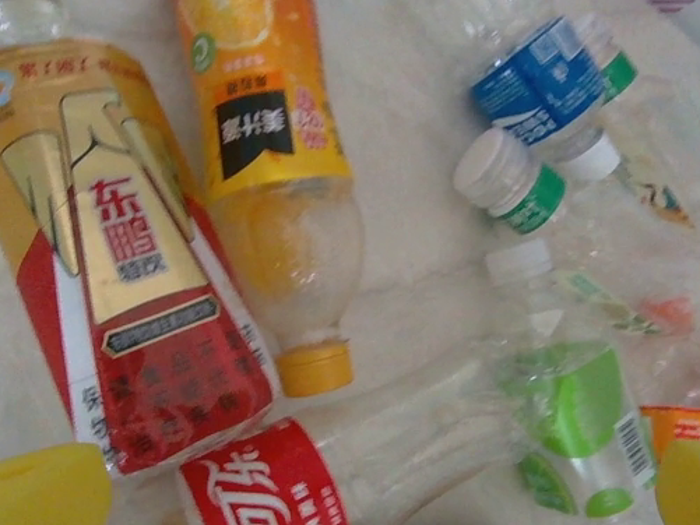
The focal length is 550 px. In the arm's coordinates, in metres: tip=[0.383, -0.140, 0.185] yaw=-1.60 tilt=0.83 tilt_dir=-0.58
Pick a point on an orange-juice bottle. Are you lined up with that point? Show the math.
Orange-juice bottle: pixel (284, 212)
Going straight down, the gripper lands at: (228, 434)
Error right in the picture ≈ 0.018 m
Error up in the picture ≈ 0.080 m
Picture right, in the arm's axes = (cos(yaw), sin(yaw)) = (cos(-1.60), sin(-1.60)) = (-0.029, -1.000)
Picture up, in the arm's axes = (-sin(yaw), cos(yaw)) = (1.000, -0.029)
Move = error right × picture right + error up × picture up = 0.018 × (-0.029, -1.000) + 0.080 × (1.000, -0.029) = (0.079, -0.020) m
Target = tip + move = (0.383, -0.140) + (0.079, -0.020) = (0.462, -0.160) m
Distance to move = √(0.079² + (-0.020)²) = 0.081 m
Lined up (within 0.02 m)? 0.081 ≥ 0.02, so no
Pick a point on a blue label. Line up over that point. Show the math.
Blue label: pixel (548, 81)
Going straight down, the gripper lands at: (228, 434)
Error right in the picture ≈ 0.155 m
Error up in the picture ≈ 0.171 m
Picture right, in the arm's axes = (cos(yaw), sin(yaw)) = (cos(-1.60), sin(-1.60)) = (-0.029, -1.000)
Picture up, in the arm's axes = (-sin(yaw), cos(yaw)) = (1.000, -0.029)
Move = error right × picture right + error up × picture up = 0.155 × (-0.029, -1.000) + 0.171 × (1.000, -0.029) = (0.167, -0.160) m
Target = tip + move = (0.383, -0.140) + (0.167, -0.160) = (0.550, -0.300) m
Distance to move = √(0.167² + (-0.160)²) = 0.231 m
Lined up before moving (within 0.02 m)? 0.231 ≥ 0.02, so no
